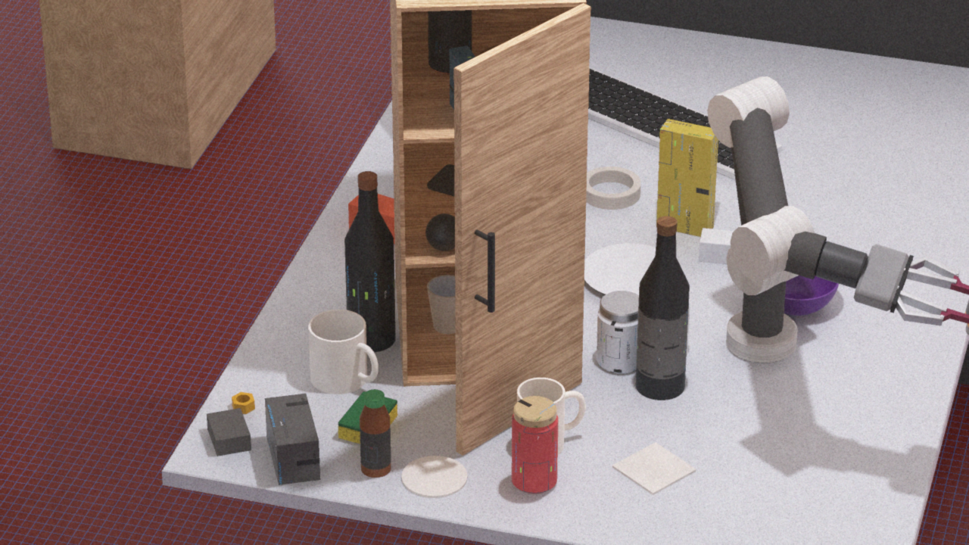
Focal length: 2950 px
Does the box at (687, 175) lie beyond 30 ft of the camera? No.
Find the depth of the cup at (443, 303). Roughly is fine. About 15 ft.
Determine whether the jar at (534, 444) is positioned at a distance of less than 9 ft from the camera. No.
Let me know the depth of the surface at (253, 516). Roughly is fine. About 18 ft.
is the surface at (456, 115) behind the surface at (704, 140) depth-wise No.
How far into the scene is the surface at (368, 468), counting from the camera? Roughly is fine. About 14 ft.
